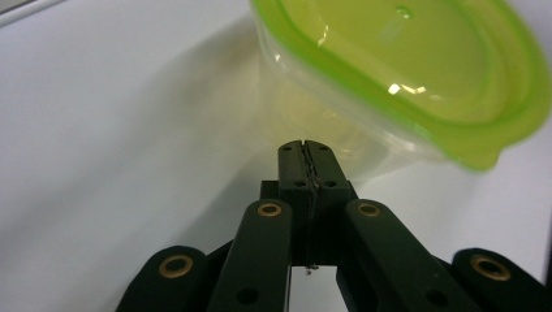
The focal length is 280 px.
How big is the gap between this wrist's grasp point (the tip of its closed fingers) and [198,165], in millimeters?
43

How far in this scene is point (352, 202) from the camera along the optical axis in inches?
2.95

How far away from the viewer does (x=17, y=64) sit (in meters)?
0.12

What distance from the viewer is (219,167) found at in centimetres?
11.9

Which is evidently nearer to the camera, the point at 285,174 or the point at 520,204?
the point at 285,174

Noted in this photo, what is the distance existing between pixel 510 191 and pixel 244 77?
0.512ft

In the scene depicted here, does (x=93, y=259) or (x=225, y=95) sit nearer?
(x=93, y=259)

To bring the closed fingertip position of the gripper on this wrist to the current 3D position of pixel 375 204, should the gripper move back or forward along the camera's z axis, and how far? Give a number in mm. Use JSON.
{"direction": "back", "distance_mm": 39}

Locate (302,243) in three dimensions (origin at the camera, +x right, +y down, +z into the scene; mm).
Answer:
(8, 25, 80)

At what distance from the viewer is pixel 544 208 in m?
0.15

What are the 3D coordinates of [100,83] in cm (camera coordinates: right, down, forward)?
(-7.6, -3.1, 12.2)

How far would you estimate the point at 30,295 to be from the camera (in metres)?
0.09

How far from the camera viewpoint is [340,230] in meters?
0.08

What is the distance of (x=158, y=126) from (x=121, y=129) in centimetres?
1.4

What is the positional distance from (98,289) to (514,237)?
7.24 inches

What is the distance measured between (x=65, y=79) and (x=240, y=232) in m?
0.11

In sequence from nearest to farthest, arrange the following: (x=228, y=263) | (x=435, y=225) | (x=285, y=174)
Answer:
1. (x=228, y=263)
2. (x=285, y=174)
3. (x=435, y=225)

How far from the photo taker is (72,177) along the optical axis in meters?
0.10

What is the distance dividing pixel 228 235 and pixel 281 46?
0.10 m

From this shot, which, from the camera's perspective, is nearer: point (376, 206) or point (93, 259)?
point (376, 206)

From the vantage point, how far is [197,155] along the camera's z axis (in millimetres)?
119

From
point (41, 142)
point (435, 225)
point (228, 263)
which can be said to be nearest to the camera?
point (228, 263)

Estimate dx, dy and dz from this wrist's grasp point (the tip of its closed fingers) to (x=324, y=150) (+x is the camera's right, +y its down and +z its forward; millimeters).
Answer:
(7, -9, -12)

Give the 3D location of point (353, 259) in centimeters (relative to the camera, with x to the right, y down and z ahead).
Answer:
(2.0, 2.6, 7.0)

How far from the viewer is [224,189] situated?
116mm

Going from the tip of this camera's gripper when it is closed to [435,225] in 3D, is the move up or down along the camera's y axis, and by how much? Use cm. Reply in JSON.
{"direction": "down", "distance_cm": 2.6}

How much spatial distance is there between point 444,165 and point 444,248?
45mm
